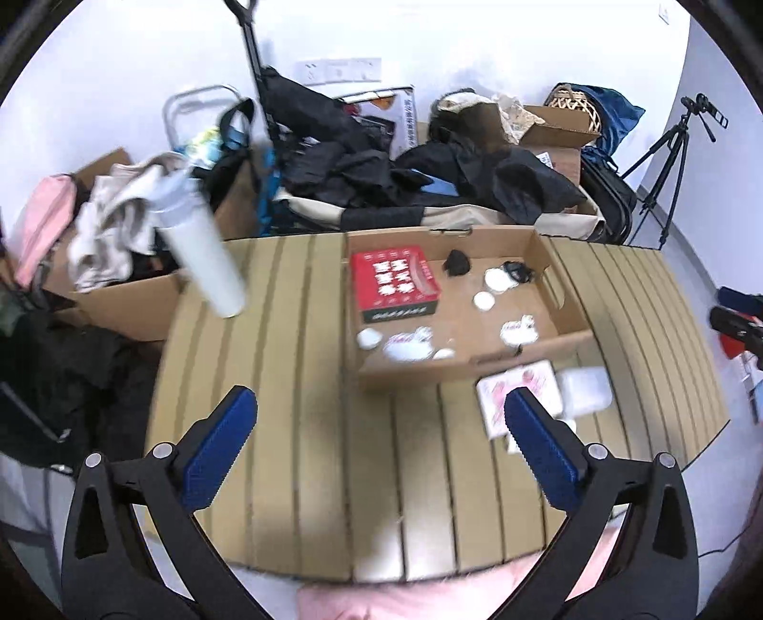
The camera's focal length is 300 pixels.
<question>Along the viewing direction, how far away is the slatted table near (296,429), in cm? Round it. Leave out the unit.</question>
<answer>32</answer>
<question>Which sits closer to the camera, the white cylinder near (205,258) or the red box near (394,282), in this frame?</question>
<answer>white cylinder</answer>
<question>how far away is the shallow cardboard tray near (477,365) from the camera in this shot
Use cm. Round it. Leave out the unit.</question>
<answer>31</answer>
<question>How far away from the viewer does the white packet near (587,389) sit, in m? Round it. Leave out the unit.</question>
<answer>0.30</answer>
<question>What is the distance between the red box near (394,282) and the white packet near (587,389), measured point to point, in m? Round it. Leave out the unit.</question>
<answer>0.30</answer>
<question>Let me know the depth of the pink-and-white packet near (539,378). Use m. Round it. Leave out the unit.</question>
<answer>0.32</answer>
